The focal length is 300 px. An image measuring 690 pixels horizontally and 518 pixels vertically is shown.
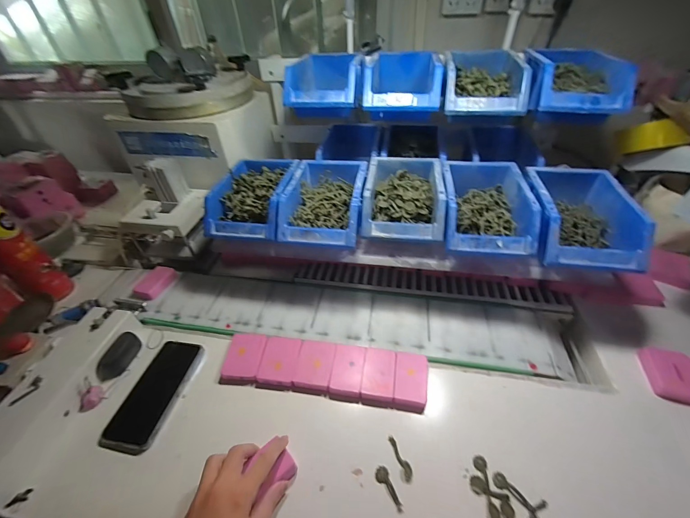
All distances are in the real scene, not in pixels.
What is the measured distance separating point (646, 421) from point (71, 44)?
5.917ft

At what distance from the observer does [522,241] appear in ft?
1.361

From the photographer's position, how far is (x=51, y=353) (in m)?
0.439

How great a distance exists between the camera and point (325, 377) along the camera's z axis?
16.70 inches

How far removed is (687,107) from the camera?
484 millimetres

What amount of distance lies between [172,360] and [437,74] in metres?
0.604

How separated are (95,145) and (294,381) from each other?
3.773 ft

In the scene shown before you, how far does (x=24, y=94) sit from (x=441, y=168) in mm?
1311

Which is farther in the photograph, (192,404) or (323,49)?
(323,49)

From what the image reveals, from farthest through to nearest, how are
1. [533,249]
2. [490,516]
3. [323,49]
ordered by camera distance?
[323,49]
[533,249]
[490,516]

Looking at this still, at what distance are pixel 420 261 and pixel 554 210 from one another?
7.47 inches

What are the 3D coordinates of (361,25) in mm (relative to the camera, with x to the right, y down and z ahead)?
(48, -663, 848)

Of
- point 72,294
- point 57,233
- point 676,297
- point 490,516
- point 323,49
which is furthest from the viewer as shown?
point 323,49

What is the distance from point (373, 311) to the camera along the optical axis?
0.512 meters

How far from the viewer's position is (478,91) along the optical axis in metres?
0.503

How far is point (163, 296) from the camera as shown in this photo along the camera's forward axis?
0.552 m

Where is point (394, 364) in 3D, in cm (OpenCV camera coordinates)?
(7.2, 15.2, 43.1)

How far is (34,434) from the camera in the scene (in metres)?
0.376

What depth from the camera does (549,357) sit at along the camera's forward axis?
44.0cm

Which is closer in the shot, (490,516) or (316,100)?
(490,516)

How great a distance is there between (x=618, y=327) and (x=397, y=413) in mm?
396

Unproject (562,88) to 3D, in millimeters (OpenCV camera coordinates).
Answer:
(347, -271, 476)

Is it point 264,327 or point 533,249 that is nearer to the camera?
point 533,249
